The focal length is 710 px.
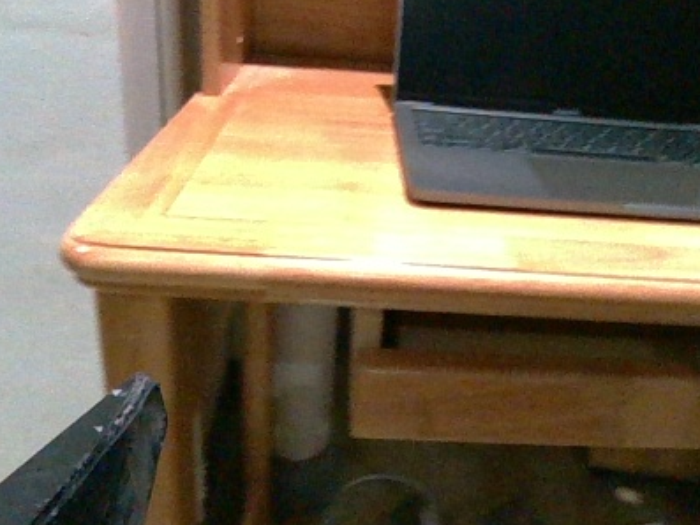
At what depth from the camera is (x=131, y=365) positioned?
0.381 m

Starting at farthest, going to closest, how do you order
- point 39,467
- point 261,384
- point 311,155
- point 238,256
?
point 261,384, point 311,155, point 238,256, point 39,467

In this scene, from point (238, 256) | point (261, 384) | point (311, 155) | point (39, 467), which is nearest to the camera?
point (39, 467)

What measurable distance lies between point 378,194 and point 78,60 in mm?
310

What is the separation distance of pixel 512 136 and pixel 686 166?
0.128 m

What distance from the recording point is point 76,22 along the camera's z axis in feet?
1.873

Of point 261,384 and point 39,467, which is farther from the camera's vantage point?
point 261,384

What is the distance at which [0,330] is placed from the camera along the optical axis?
68.8 centimetres

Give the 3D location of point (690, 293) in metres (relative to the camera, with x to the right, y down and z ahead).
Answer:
(0.170, 0.015, 0.341)

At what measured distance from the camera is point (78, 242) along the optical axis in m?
0.350

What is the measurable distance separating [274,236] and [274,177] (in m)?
0.093

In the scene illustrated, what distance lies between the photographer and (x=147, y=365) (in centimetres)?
38.1

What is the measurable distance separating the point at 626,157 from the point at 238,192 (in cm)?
28.4

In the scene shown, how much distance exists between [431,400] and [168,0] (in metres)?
0.427

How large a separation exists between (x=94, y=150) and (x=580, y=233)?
0.424 m

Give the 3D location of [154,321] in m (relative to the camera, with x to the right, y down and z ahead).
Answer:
(-0.100, 0.030, 0.367)

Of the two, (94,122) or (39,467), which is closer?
(39,467)

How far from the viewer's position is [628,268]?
0.353 meters

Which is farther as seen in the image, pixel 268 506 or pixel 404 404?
pixel 268 506

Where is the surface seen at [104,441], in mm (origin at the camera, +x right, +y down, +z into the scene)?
(-29, 21, 84)

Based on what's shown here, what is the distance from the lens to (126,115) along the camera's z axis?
23.87 inches

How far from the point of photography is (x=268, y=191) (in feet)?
1.393

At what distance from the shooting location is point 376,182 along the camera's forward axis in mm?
448
